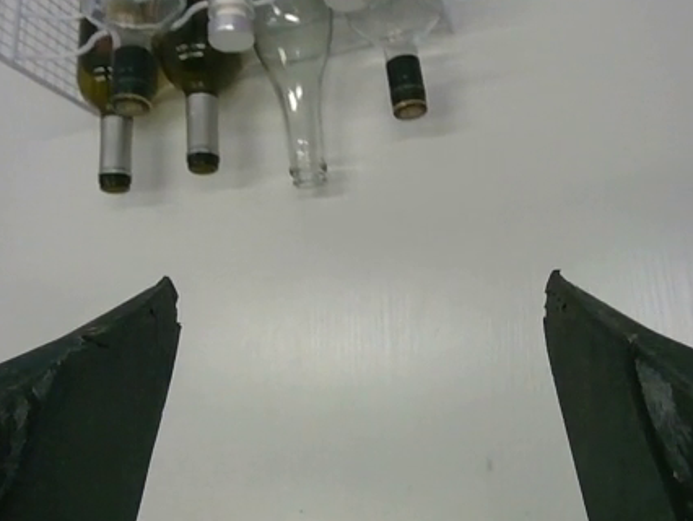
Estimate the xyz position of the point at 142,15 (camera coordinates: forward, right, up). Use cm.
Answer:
(49.9, -16.1, 19.3)

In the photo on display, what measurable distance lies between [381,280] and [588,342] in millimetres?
419

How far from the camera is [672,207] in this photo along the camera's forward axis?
1.540 ft

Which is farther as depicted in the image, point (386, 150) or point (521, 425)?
point (386, 150)

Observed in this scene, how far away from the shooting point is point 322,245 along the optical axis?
0.559 meters

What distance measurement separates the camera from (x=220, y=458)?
55.0 centimetres

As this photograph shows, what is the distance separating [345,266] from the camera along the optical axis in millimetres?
548

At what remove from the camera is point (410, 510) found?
490mm

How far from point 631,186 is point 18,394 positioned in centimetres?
48.0

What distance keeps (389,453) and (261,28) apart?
14.64 inches

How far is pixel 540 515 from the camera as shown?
45.9 centimetres

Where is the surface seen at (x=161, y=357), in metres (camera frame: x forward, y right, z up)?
(0.143, -0.040, -0.021)

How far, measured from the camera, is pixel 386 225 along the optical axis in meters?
0.544

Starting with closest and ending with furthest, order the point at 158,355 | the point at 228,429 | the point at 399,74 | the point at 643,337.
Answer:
the point at 643,337
the point at 158,355
the point at 399,74
the point at 228,429

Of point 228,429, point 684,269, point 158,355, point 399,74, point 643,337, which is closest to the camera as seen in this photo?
point 643,337

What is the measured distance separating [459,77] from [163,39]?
27.3 centimetres

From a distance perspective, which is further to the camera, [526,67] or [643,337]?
[526,67]

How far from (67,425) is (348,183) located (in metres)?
0.472

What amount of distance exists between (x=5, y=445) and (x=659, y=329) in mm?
459

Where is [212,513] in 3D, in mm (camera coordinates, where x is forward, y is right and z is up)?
(542, -109, -205)

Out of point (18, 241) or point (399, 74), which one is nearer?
point (399, 74)

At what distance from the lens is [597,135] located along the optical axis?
1.637 feet

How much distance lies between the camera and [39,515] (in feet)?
0.313
